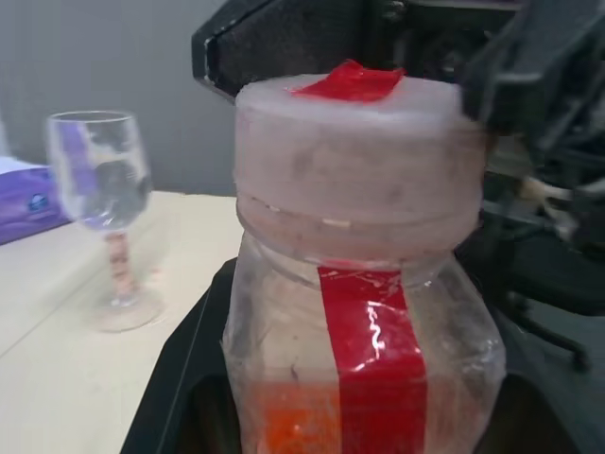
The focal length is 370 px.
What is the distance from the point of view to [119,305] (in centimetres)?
36.5

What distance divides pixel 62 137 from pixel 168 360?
0.27m

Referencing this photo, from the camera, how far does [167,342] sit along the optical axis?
66mm

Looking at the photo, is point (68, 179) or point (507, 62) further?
point (68, 179)

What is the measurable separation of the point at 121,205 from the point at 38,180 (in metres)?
0.28

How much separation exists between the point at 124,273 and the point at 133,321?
4.5cm

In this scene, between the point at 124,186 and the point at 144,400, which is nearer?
the point at 144,400

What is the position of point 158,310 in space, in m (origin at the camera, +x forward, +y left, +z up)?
(0.364, 0.141, -0.081)

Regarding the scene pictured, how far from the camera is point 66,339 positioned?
0.32 metres

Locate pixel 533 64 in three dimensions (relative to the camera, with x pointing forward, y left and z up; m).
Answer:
(0.062, -0.038, 0.027)

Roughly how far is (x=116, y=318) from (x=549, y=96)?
373 mm

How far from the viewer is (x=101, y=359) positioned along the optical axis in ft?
1.00

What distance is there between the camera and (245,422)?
61mm

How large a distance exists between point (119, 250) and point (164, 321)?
7.8 cm

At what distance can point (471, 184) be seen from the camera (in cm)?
6.6

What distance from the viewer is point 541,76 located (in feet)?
0.20

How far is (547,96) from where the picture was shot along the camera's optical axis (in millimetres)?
66

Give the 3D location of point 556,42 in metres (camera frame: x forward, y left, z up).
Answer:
(0.065, -0.044, 0.032)

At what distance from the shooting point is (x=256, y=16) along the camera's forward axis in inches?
2.90
